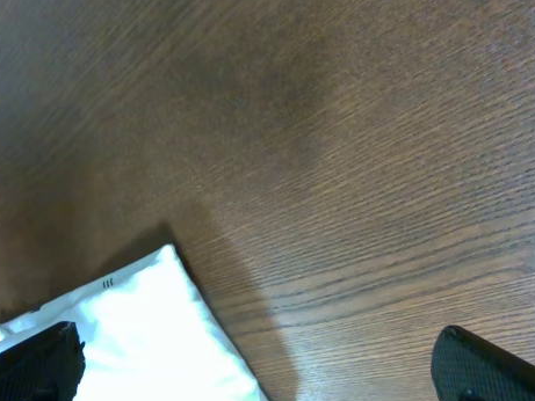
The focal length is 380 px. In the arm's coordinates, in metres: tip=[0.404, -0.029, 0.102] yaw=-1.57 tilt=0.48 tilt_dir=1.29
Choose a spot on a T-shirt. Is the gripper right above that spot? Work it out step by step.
T-shirt: pixel (122, 334)
Where the gripper would land: (356, 216)
Gap right in the image ≈ -0.163 m
Gap up in the image ≈ -0.116 m
Image right, in the arm's axes = (cos(yaw), sin(yaw)) = (cos(-1.57), sin(-1.57)) = (0.001, -1.000)
Image up, in the arm's axes = (-sin(yaw), cos(yaw)) = (1.000, 0.001)
Move = gap right · image right + gap up · image up = -0.163 · (0.001, -1.000) + (-0.116) · (1.000, 0.001) = (-0.116, 0.163) m
Goal = tip + move = (0.404, -0.029) + (-0.116, 0.163) = (0.288, 0.134) m
Distance to move = √((-0.116)² + 0.163²) = 0.200 m
Lined up (within 0.02 m)? 0.200 ≥ 0.02, so no
